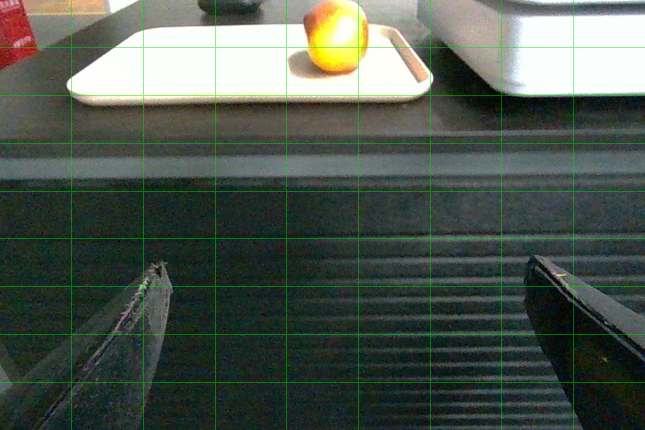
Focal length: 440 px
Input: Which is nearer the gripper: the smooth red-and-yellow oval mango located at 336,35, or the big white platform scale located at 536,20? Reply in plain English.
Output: For the smooth red-and-yellow oval mango located at 336,35 versus the big white platform scale located at 536,20, the item nearer the tool tip is the big white platform scale.
